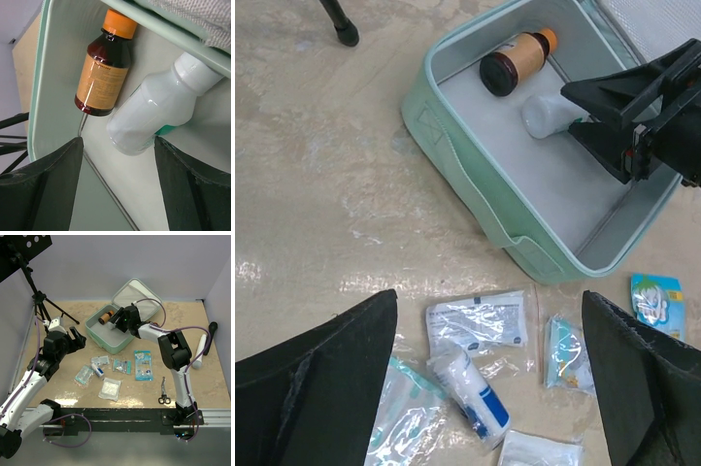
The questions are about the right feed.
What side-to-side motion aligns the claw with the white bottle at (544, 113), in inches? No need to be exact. right: 2 in
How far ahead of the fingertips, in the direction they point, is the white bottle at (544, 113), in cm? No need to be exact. 28 cm
